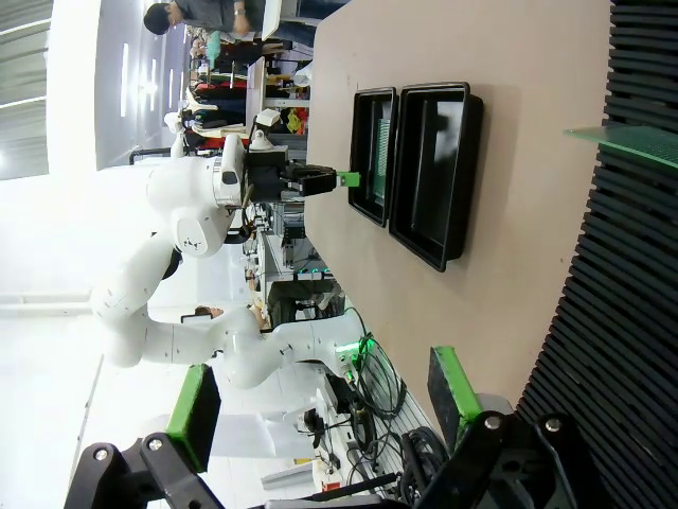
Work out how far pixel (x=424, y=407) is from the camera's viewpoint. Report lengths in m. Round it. 0.48 metres
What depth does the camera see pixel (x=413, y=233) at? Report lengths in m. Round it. 0.47 metres
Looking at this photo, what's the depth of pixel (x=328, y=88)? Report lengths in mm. 811 millimetres
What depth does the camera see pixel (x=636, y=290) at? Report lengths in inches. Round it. 7 inches
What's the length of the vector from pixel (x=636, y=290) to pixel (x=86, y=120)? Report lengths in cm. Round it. 447 centimetres
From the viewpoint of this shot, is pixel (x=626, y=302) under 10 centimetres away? no
